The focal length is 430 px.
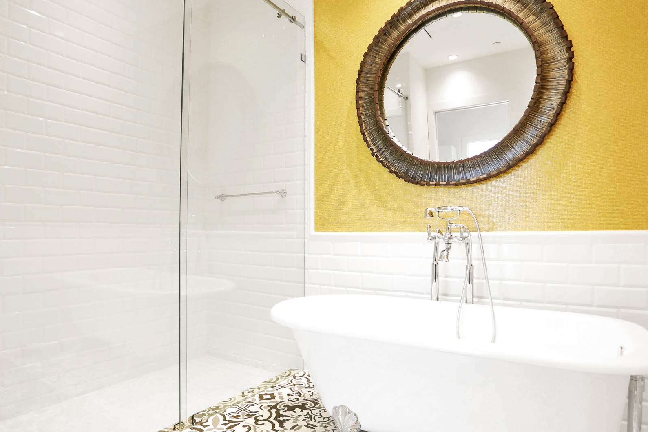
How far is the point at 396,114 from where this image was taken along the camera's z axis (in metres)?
2.52

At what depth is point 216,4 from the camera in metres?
2.21

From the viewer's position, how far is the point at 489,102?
225 centimetres

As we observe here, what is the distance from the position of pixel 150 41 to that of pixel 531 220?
198 centimetres

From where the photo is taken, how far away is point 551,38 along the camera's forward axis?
2.09 metres

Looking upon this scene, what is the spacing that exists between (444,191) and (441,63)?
709mm

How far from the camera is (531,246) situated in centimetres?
212

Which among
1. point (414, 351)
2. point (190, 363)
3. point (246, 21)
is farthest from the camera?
point (246, 21)

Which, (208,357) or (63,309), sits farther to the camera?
(208,357)

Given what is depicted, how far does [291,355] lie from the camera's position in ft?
8.73

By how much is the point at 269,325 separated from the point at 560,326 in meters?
1.48

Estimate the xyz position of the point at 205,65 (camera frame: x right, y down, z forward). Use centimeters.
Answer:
(-60, -76, 214)

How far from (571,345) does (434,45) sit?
64.7 inches

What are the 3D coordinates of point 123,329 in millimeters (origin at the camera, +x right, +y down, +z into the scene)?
(-872, 494, 1826)

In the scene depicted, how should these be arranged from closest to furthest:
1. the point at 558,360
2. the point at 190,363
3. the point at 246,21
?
the point at 558,360 < the point at 190,363 < the point at 246,21

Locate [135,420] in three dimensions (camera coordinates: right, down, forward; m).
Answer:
(-0.82, 0.89, 1.84)

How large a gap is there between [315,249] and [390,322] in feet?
2.56

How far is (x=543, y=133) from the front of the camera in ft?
6.83

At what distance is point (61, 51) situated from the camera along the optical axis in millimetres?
1609

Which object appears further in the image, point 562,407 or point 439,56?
point 439,56

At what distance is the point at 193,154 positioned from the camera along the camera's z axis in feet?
6.77

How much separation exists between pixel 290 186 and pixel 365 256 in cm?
66
